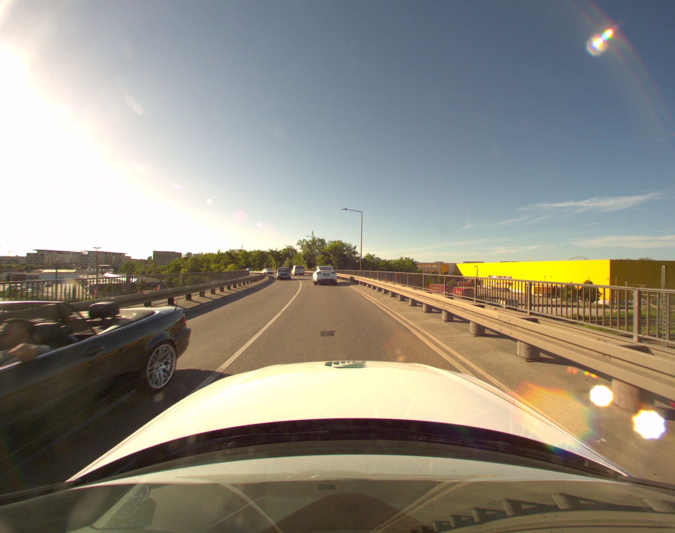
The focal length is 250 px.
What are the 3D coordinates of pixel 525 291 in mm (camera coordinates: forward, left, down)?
(7324, -5318, 760)

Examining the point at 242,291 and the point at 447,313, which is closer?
the point at 447,313

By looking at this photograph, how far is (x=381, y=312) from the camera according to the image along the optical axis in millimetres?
8196

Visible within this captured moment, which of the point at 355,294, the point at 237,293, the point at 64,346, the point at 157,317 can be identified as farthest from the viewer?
the point at 237,293

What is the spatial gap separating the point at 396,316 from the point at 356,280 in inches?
585

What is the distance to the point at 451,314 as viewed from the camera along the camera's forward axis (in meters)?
6.40

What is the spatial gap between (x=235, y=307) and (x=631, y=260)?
112m

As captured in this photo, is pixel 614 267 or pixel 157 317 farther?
pixel 614 267

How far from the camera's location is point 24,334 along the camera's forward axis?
122 inches

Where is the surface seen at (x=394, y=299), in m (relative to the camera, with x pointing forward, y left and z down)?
(10.71, -2.23, 1.43)

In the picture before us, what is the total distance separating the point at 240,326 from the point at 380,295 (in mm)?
7190

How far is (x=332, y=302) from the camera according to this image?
10610 millimetres

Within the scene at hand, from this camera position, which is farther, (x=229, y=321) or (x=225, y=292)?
(x=225, y=292)

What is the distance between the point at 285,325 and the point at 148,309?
354cm

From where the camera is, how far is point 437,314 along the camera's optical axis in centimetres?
725

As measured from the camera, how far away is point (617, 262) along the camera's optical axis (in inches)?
2978

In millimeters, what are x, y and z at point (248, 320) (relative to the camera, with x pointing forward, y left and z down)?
(7551, 2797, 1629)

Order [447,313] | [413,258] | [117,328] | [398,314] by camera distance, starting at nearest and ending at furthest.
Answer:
[117,328]
[447,313]
[398,314]
[413,258]

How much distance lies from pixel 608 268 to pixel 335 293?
102236 mm

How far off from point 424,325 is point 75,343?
582cm

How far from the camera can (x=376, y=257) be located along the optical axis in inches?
3148

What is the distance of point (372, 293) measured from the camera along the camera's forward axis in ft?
44.2

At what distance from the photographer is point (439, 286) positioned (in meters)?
12.8
